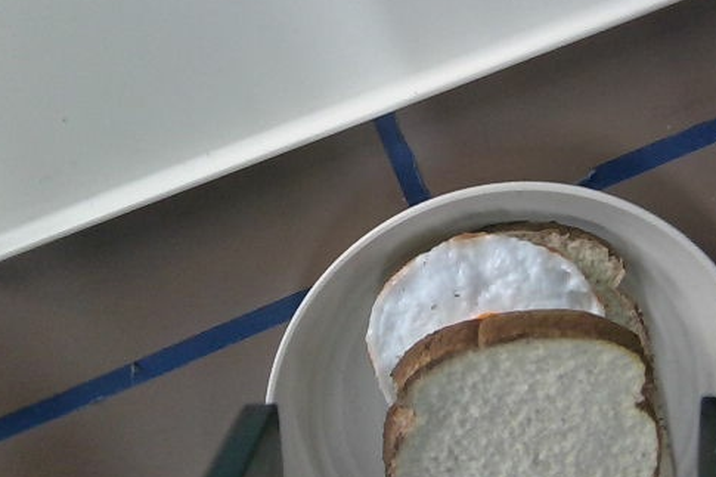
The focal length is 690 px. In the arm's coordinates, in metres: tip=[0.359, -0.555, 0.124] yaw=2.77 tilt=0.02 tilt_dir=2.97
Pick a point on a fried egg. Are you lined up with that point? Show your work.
Fried egg: pixel (459, 285)
Where the gripper would land: (461, 291)
Offset right in the picture ≈ 0.000 m
Offset up in the picture ≈ 0.002 m
Picture right, in the arm's axes = (cos(yaw), sin(yaw)) = (cos(2.77), sin(2.77)) = (-0.932, 0.363)
Picture up, in the arm's axes = (-sin(yaw), cos(yaw)) = (-0.363, -0.932)
Move = offset right * picture right + offset up * picture up = 0.000 * (-0.932, 0.363) + 0.002 * (-0.363, -0.932) = (-0.001, -0.002) m
Goal = tip + move = (0.359, -0.555) + (-0.001, -0.002) = (0.358, -0.557) m
Length of the move = sqrt((-0.001)^2 + (-0.002)^2) = 0.002 m
Lined up (within 0.02 m)? 0.002 < 0.02, so yes
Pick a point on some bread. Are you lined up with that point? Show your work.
Bread: pixel (527, 426)
Where the gripper would land: (461, 291)
Offset right in the picture ≈ 0.023 m
Offset up in the picture ≈ -0.045 m
Picture right, in the arm's axes = (cos(yaw), sin(yaw)) = (cos(2.77), sin(2.77)) = (-0.932, 0.363)
Picture up, in the arm's axes = (-sin(yaw), cos(yaw)) = (-0.363, -0.932)
Move = offset right * picture right + offset up * picture up = 0.023 * (-0.932, 0.363) + (-0.045) * (-0.363, -0.932) = (-0.005, 0.050) m
Goal = tip + move = (0.359, -0.555) + (-0.005, 0.050) = (0.354, -0.505) m
Length of the move = sqrt((-0.005)^2 + 0.050^2) = 0.050 m
Lined up (within 0.02 m)? 0.050 >= 0.02, so no
